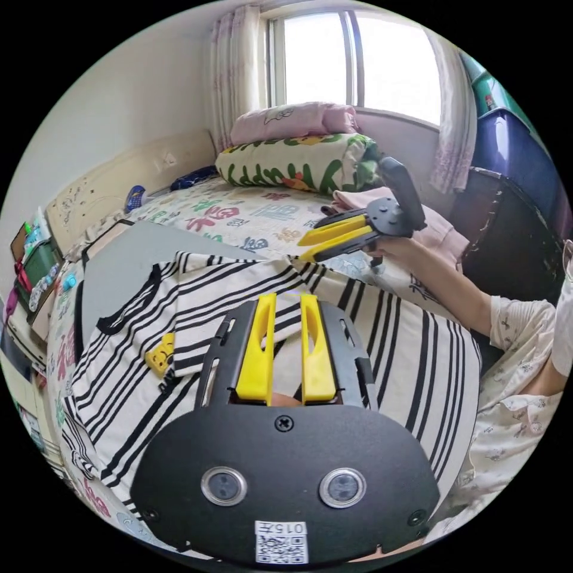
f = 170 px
Distance of the surface at (368, 340) from the lens?
A: 31.8 cm
B: 50.7 cm
A: 31.8 cm
Check whether the distance from the camera to the surface at (393, 364) exceeds 50 cm.
A: No
B: Yes
A: No
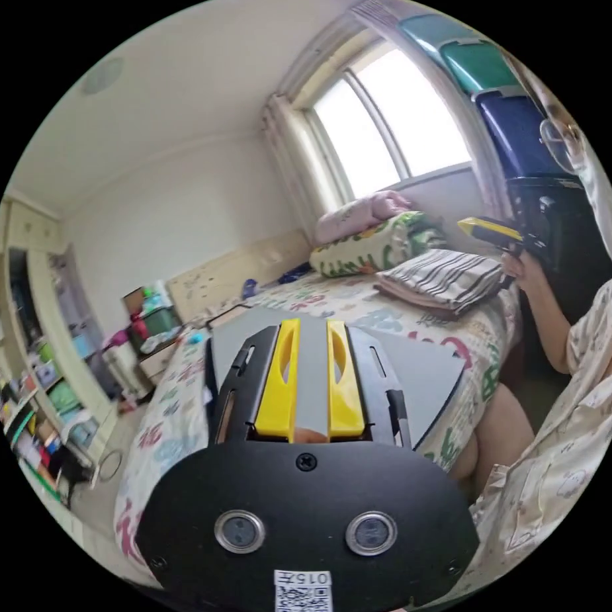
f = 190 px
Distance of the surface at (336, 288) from the lens?
A: 162.1 cm
B: 257.0 cm
A: 162.1 cm
Check whether the distance from the camera to the surface at (165, 245) exceeds 200 cm.
A: No
B: Yes
B: Yes
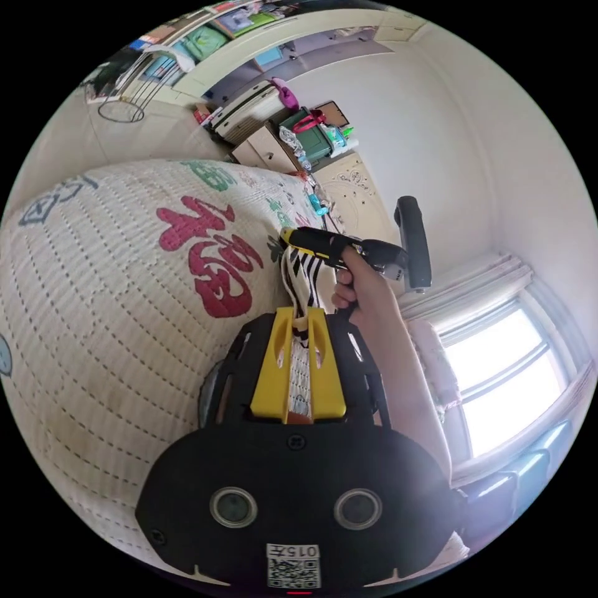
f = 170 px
Distance of the surface at (376, 180) from the lens?
A: 458.2 cm
B: 211.1 cm
C: 44.8 cm
D: 97.3 cm
B: 211.1 cm
Check whether the distance from the camera to the surface at (323, 167) exceeds 100 cm.
A: No
B: Yes
B: Yes
